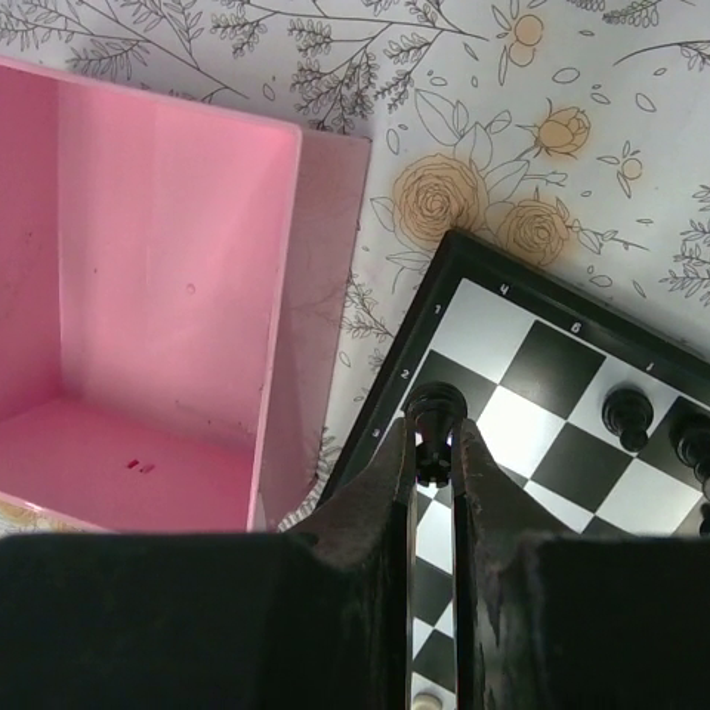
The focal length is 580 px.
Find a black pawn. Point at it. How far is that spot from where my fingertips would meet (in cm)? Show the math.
Where the fingertips would meet: at (432, 436), depth ≈ 14.9 cm
Black pawn: at (629, 410), depth ≈ 22.1 cm
Forward = object depth - fingertip depth = 22.1 - 14.9 = 7.2 cm
Right of the fingertips ≈ 7.4 cm
Down from the fingertips ≈ -0.1 cm
Straight-line distance = sqrt(forward^2 + right^2 + down^2) = sqrt(7.2^2 + 7.4^2 + (-0.1)^2) = 10.3 cm
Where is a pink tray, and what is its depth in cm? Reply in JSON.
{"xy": [153, 302], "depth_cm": 27.3}
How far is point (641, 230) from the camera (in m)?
0.23
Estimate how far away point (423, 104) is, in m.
0.23
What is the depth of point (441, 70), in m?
0.22
